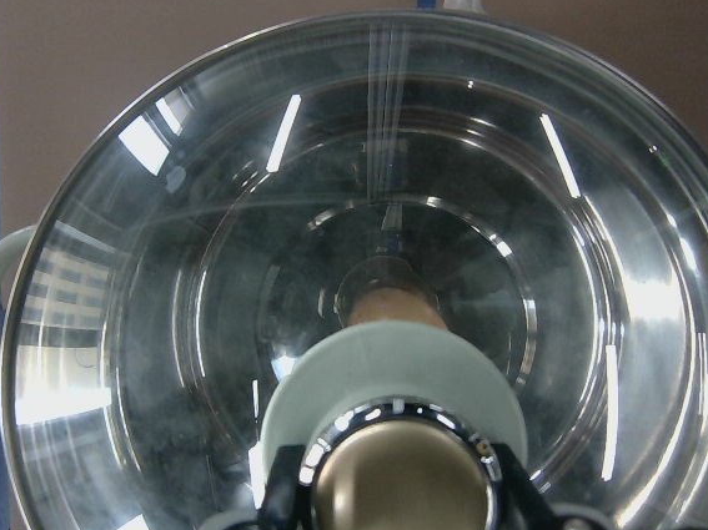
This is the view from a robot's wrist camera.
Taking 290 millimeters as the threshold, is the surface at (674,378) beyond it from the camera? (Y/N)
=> N
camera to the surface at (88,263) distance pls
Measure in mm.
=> 186 millimeters
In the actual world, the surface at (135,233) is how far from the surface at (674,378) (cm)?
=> 19.5 centimeters
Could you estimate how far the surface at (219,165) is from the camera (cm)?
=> 20.9 centimeters
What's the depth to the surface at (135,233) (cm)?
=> 19.5 centimeters
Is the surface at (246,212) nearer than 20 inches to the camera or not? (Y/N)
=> Y
